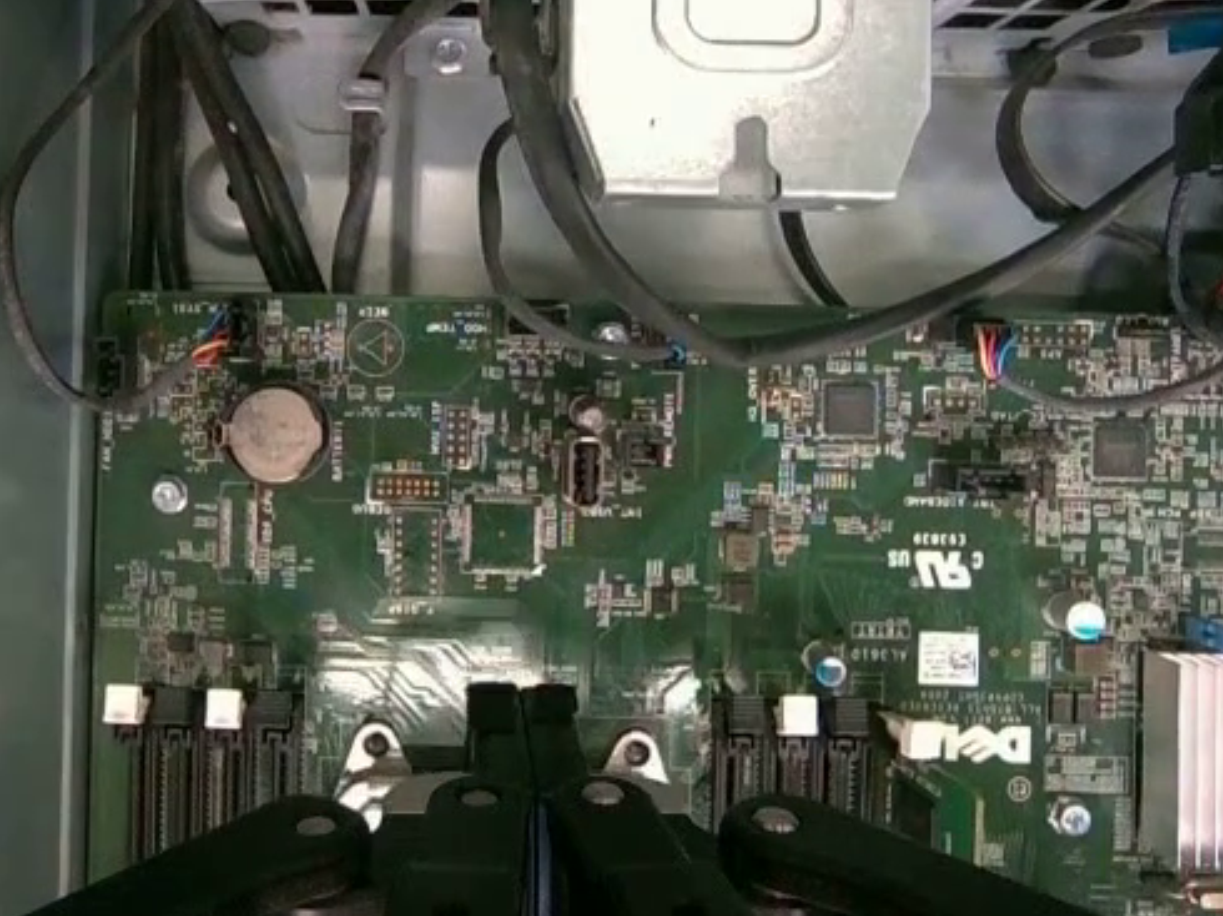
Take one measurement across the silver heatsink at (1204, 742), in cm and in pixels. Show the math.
Physical size ≈ 4.4 cm
Endpoints: (1204, 655), (1204, 869)
Size in the image = 869 − 655 = 214 px
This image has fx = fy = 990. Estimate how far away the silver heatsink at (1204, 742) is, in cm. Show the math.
Distance = focal length × physical size ÷ size in the image = 990 × 4.4 ÷ 214 = 20.4 cm
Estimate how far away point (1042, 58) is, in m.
0.202
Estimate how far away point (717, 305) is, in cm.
21.3
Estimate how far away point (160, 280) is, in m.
0.228
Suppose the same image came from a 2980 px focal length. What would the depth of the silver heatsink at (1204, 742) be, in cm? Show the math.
Distance = focal length × physical size ÷ size in the image = 2980 × 4.4 ÷ 214 = 61.3 cm
